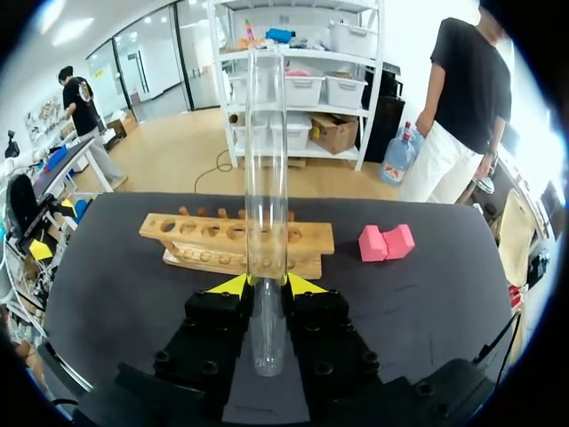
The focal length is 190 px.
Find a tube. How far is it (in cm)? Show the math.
Position in the image: (265, 153)
Edge pixels: (246, 213), (287, 213)
Apparent span = 287 - 246 = 41 px
Actual span ≈ 2.0 cm
Distance = focal length * actual span / apparent span = 190 * 2.0 / 41 = 9.3 cm
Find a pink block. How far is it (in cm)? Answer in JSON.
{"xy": [372, 244], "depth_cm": 23.6}
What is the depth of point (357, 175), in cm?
154.8
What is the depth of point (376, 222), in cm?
30.3
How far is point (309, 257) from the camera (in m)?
0.247
